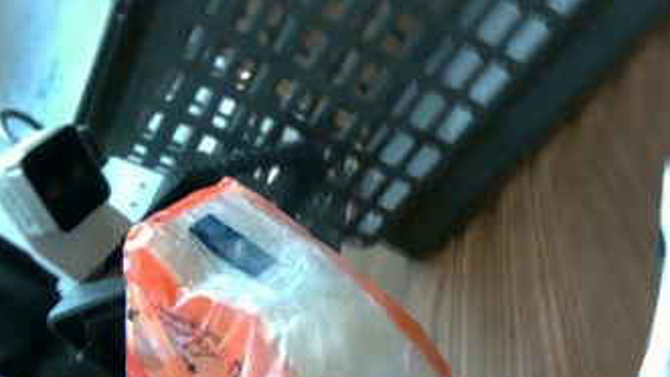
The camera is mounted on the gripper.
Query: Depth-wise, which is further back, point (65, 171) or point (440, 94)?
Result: Point (440, 94), it's more distant.
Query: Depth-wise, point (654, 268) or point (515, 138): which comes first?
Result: It looks like point (654, 268) is nearer.
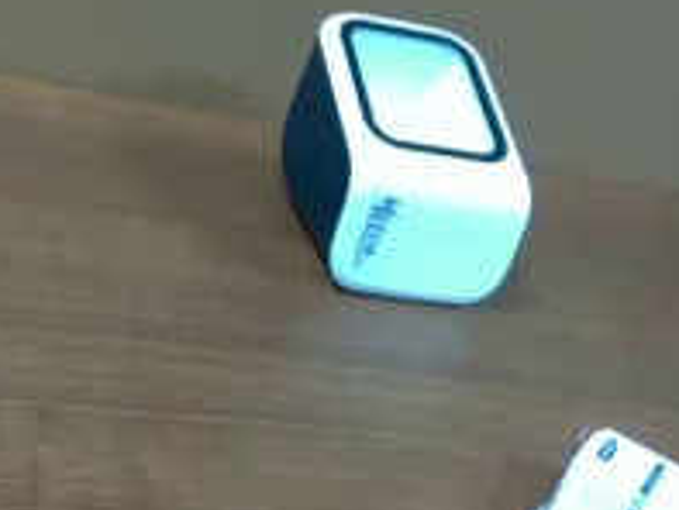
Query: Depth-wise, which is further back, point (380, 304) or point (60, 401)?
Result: Point (380, 304), it's more distant.
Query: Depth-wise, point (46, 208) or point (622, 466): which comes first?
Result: It looks like point (622, 466) is nearer.
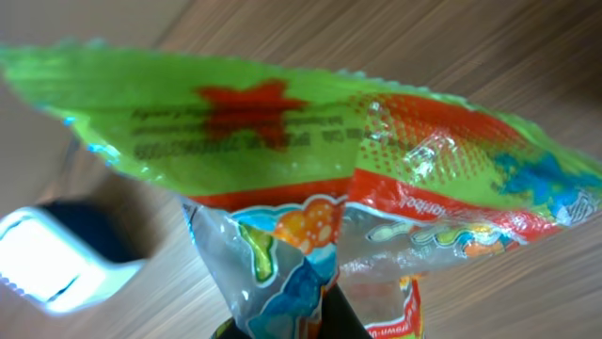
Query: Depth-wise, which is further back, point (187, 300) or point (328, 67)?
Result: Point (187, 300), it's more distant.
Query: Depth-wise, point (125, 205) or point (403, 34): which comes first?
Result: It looks like point (403, 34) is nearer.
